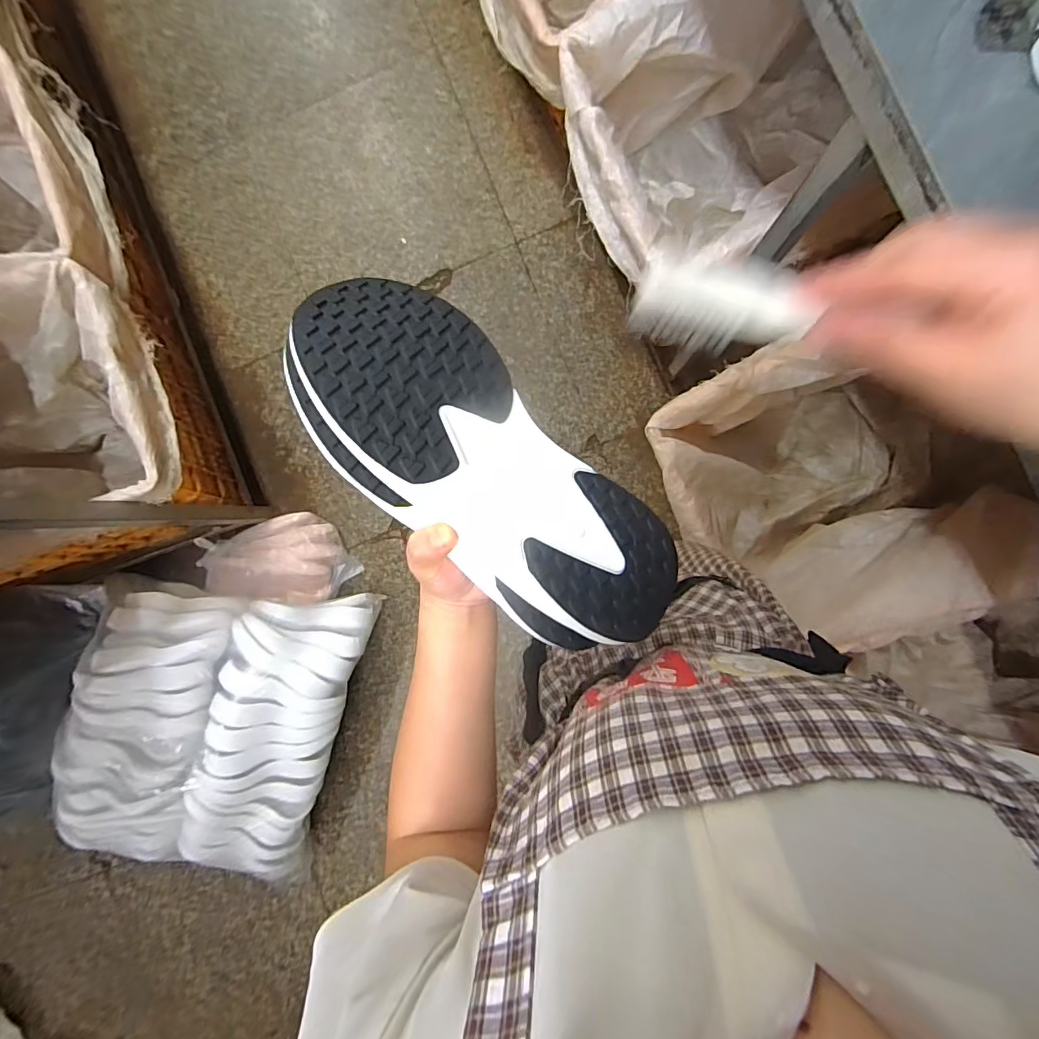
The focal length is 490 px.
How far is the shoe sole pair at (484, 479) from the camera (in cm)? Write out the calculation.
Endpoints: (306, 299), (647, 637)
True size ≈ 29.5 cm
Apparent size = √((647 − 306)² + (637 − 299)²) = 480 px
Distance = focal length × true size / apparent size = 490 × 29.5 / 480 = 30.1 cm
